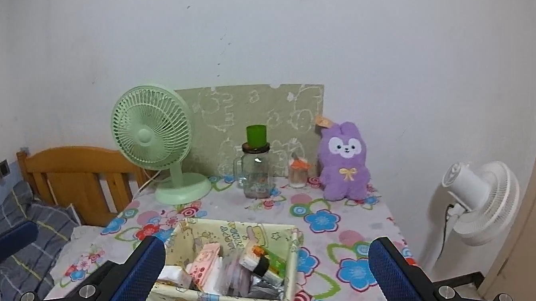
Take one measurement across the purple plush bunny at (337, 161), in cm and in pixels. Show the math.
Physical size ≈ 11.9 cm
Opposite edges: (321, 163), (365, 160)
Size in the image = √((365 − 321)² + (163 − 160)²) = 44 px
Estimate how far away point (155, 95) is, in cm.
48.4
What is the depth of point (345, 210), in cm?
58.0
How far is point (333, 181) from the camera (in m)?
0.61
